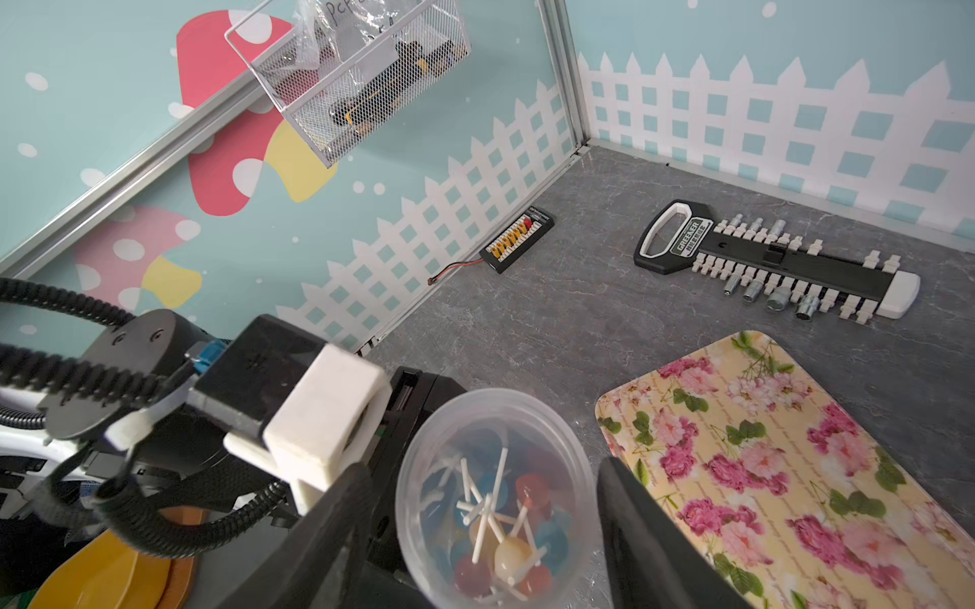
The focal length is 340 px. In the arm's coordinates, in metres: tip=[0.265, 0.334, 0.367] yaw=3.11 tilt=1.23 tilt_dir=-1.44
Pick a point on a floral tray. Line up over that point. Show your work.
Floral tray: pixel (804, 514)
Spot straight below the gripper: (625, 588)
Offset right in the image ≈ 0.169 m
Offset up in the image ≈ 0.046 m
Image right, in the arm's axes = (cos(yaw), sin(yaw)) = (cos(3.11), sin(3.11)) = (-1.000, 0.032)
Image up, in the arm's axes = (-sin(yaw), cos(yaw)) = (-0.032, -1.000)
Move = offset right × image right + offset up × image up = 0.169 × (-1.000, 0.032) + 0.046 × (-0.032, -1.000) = (-0.170, -0.041) m
Goal = tip + move = (0.265, 0.334) + (-0.170, -0.041) = (0.095, 0.293) m
Length of the move = √((-0.170)² + (-0.041)²) = 0.175 m
Lined up before the move (within 0.02 m)? 0.175 ≥ 0.02, so no
